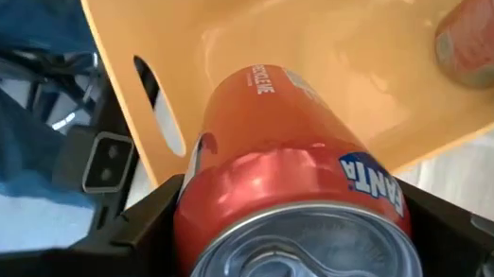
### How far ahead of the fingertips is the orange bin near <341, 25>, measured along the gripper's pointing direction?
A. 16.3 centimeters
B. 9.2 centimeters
A

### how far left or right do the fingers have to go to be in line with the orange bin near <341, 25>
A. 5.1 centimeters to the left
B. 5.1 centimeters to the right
B

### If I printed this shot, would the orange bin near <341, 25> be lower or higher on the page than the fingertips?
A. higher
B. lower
A

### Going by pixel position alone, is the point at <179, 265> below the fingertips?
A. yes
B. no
A

